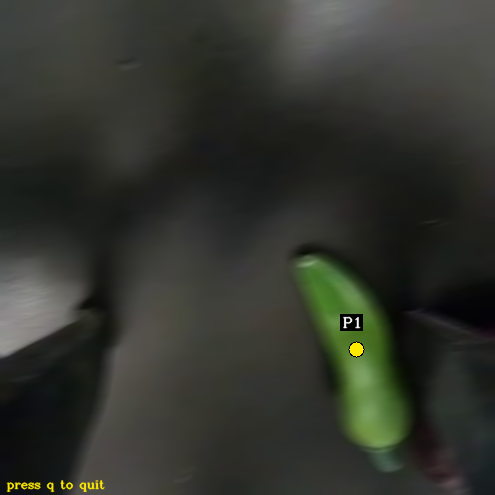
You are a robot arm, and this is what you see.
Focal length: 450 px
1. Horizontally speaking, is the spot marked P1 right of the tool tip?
Yes
